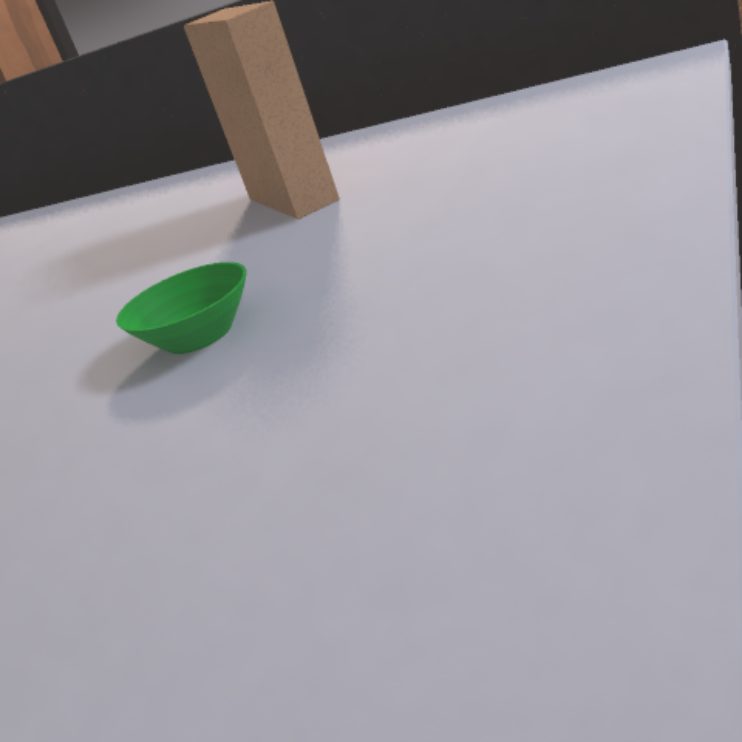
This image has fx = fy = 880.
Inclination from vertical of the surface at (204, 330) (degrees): 37
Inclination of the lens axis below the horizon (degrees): 28
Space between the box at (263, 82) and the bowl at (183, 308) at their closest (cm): 13.2
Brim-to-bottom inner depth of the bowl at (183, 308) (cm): 2.6
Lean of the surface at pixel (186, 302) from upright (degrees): 37
